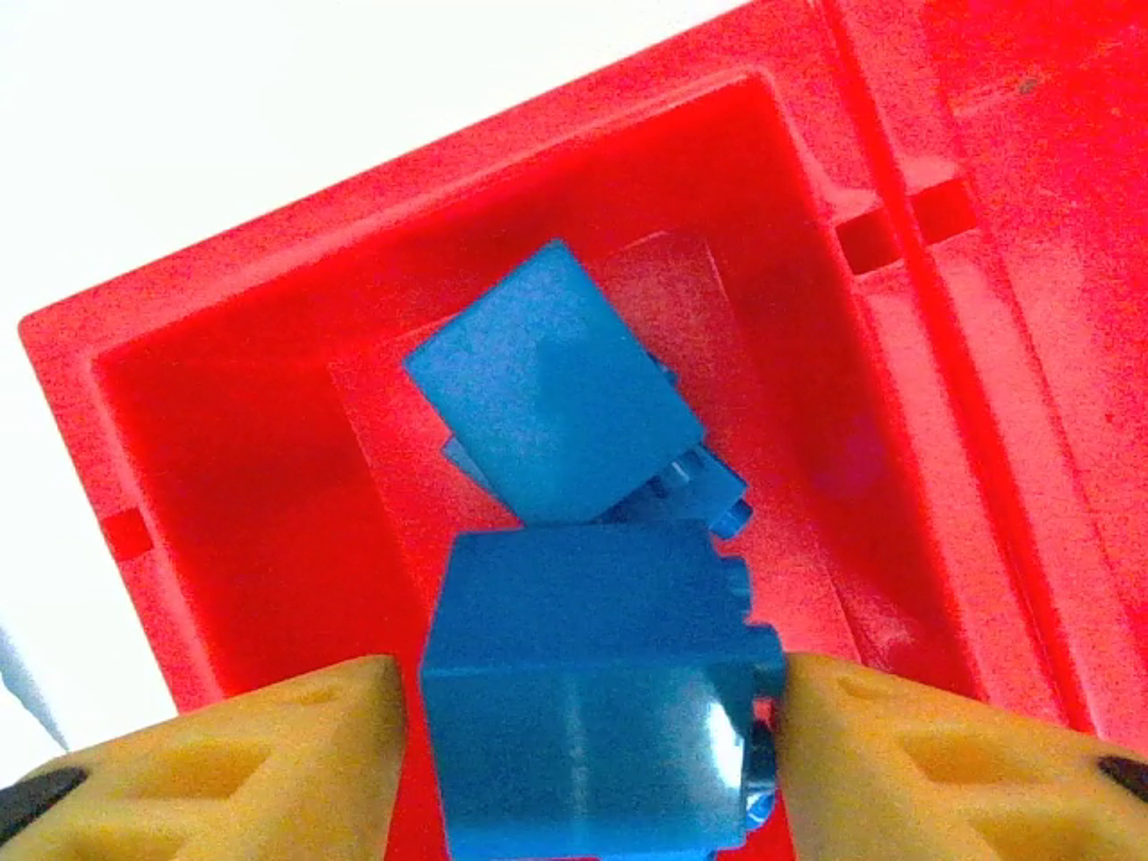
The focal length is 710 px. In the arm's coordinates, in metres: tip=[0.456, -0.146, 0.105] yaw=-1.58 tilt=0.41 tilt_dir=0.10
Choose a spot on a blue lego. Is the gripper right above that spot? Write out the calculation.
Blue lego: at (601, 691)
Going straight down, the gripper lands at: (586, 692)
Error right in the image ≈ 0.003 m
Error up in the image ≈ 0.006 m
Image right, in the arm's axes = (cos(yaw), sin(yaw)) = (cos(-1.58), sin(-1.58)) = (-0.009, -1.000)
Image up, in the arm's axes = (-sin(yaw), cos(yaw)) = (1.000, -0.009)
Move = error right × image right + error up × image up = 0.003 × (-0.009, -1.000) + 0.006 × (1.000, -0.009) = (0.006, -0.003) m
Target = tip + move = (0.456, -0.146) + (0.006, -0.003) = (0.462, -0.149) m
Distance to move = √(0.006² + (-0.003)²) = 0.007 m
Lined up (within 0.02 m)? 0.007 < 0.02, so yes
